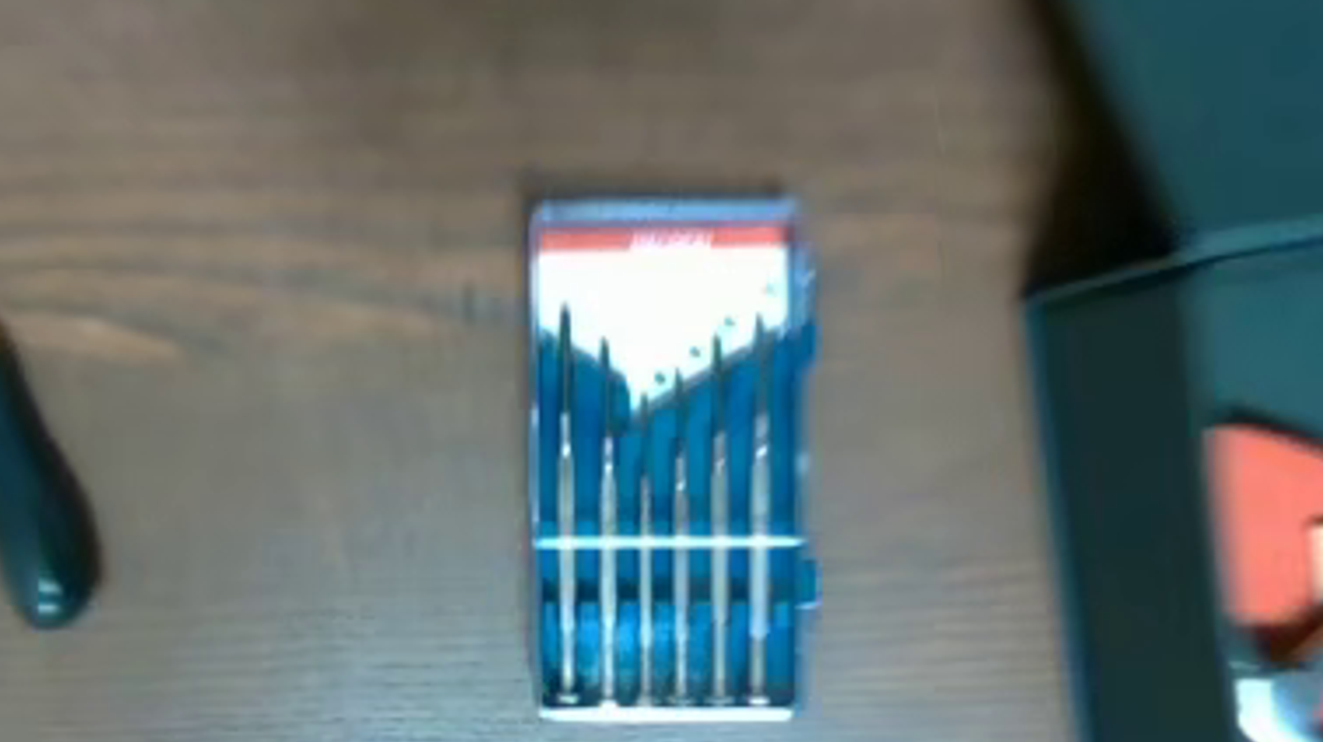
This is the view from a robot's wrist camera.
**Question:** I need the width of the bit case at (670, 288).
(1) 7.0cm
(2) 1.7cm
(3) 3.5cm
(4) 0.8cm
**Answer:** 1

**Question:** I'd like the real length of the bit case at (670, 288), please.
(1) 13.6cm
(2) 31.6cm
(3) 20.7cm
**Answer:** 1

